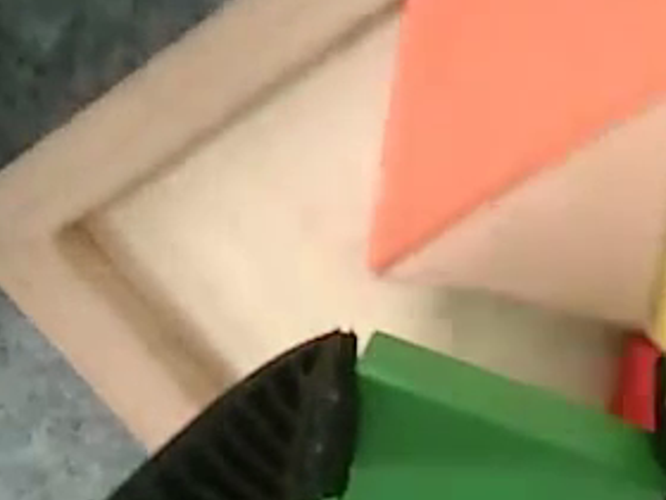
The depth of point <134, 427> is 14.7 cm.
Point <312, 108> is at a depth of 13.6 cm.
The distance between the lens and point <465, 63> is 12.5 cm.
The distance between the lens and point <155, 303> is 14.7 cm.
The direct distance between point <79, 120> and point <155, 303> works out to 2.7 cm.
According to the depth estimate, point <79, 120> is 13.4 cm from the camera.
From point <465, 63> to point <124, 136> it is 4.2 cm.
